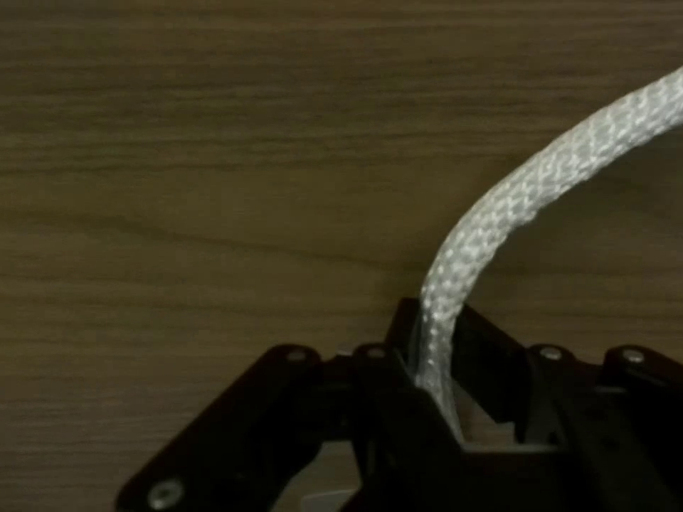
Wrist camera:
camera to the point at [506, 460] distance pls
In centimetres, please. A rough figure will do.
Answer: 9 cm
Guess how far the point at [615, 167] is from the lens. In centimetres, please. A rough figure will do.
Answer: 17 cm
Estimate the camera's range to the point at [457, 102]. In centimetres, please. A rough figure will do.
Answer: 17 cm
Which one is deeper in the image, the point at [530, 254] or the point at [447, 244]?
Answer: the point at [530, 254]
How far is the point at [457, 102] to the point at [297, 72], in centimetres? A rough figure will do.
Answer: 5 cm
How far back from the lens is the point at [297, 72], in centimetres? A rough figure will do.
Answer: 16 cm
